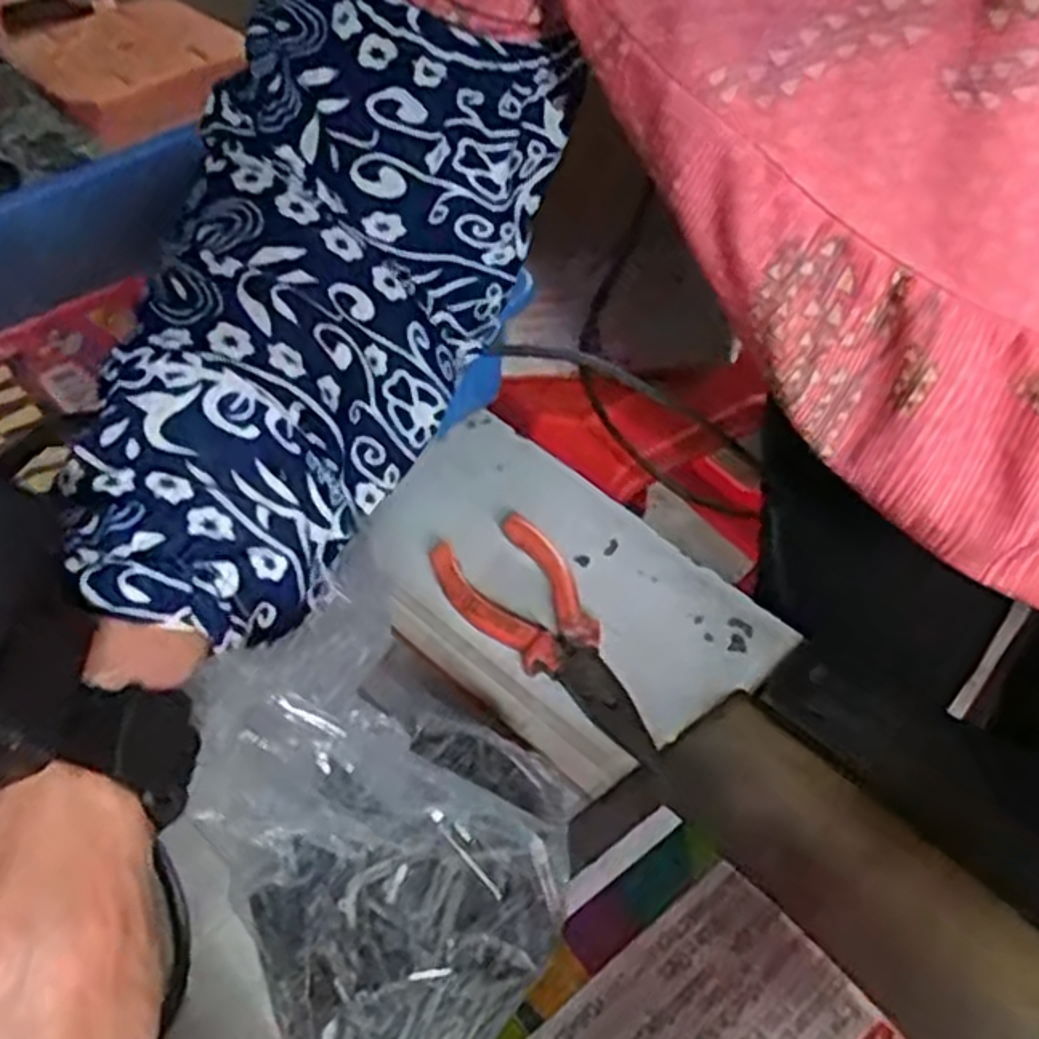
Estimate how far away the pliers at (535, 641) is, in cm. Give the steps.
Opposite edges: (436, 542), (658, 764)
Real size parallel to the image plane: about 13.7 cm
Apparent size = sqrt((658 - 436)^2 + (764 - 542)^2) = 314 px
Focal length: about 1000 px
Distance = focal length * real size / apparent size = 1000 * 13.7 / 314 = 43.6 cm
